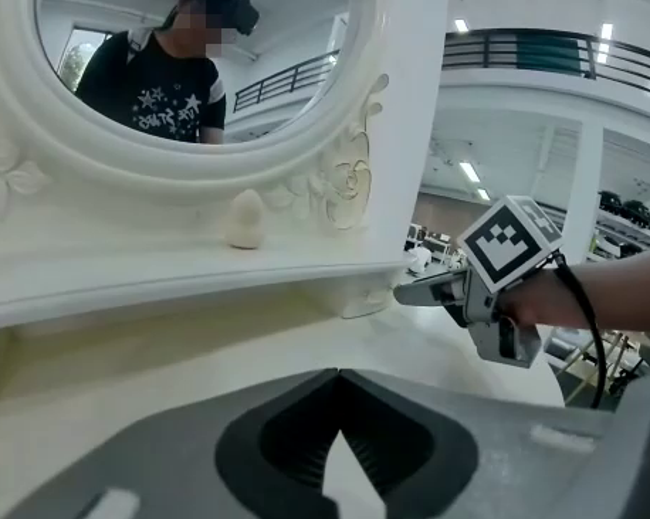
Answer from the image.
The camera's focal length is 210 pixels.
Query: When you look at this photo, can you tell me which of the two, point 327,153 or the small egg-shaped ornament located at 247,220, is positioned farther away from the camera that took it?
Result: Point 327,153 is further.
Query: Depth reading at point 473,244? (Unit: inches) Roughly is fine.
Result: Around 7 inches.
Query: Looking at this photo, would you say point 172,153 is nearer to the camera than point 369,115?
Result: yes
